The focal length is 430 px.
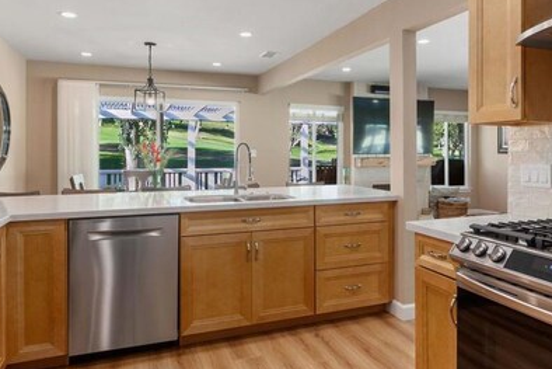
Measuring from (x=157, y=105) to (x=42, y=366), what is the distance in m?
3.43

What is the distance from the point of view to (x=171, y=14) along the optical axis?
3900 mm

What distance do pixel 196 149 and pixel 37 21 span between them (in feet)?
11.1

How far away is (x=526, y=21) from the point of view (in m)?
1.77

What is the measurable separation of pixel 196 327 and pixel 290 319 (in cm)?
66

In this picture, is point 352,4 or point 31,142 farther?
point 31,142

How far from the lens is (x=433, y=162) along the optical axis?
757 cm

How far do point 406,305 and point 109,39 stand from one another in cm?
413

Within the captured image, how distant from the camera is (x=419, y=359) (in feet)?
6.85

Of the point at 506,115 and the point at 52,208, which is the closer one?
the point at 506,115

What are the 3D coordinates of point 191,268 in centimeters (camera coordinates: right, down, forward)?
(-54, 53, 283)

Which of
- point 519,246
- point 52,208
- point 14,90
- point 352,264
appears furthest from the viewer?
point 14,90

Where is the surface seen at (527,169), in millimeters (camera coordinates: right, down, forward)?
(1290, -81, 2172)

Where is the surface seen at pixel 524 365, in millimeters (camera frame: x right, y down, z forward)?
(816, 589, 1430)

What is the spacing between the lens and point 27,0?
3590 millimetres

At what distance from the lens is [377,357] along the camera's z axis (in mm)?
2701

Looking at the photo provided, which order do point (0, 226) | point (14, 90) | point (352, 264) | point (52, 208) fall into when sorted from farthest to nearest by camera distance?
1. point (14, 90)
2. point (352, 264)
3. point (52, 208)
4. point (0, 226)

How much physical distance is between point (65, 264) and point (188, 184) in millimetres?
4811

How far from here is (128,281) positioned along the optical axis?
2.70 meters

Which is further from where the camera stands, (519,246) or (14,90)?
(14,90)

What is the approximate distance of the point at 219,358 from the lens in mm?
2733

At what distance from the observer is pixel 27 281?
2535 mm

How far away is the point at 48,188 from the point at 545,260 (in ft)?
21.2
